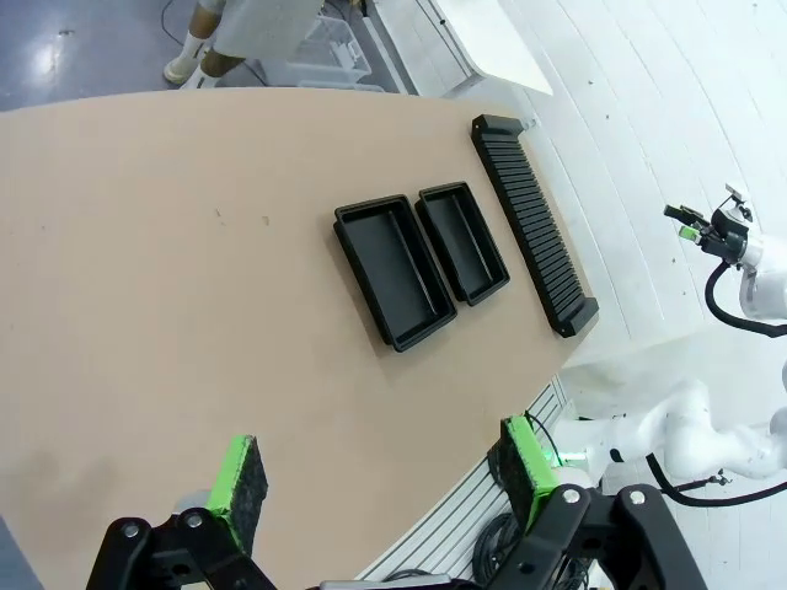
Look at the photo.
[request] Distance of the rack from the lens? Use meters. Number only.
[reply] 0.880
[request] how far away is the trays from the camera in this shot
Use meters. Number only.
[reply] 0.618
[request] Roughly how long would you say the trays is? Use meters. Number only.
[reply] 0.191
